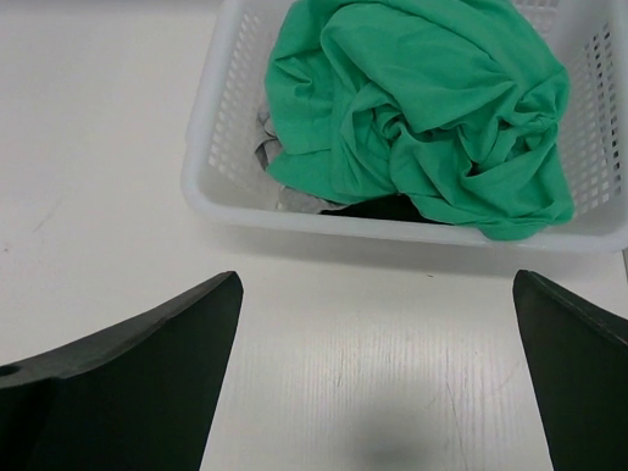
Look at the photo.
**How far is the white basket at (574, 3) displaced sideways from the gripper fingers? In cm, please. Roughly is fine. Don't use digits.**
right eighteen centimetres

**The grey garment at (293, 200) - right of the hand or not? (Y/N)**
N

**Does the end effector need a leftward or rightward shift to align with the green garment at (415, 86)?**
right

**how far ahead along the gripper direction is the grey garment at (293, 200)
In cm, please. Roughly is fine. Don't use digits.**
seventeen centimetres

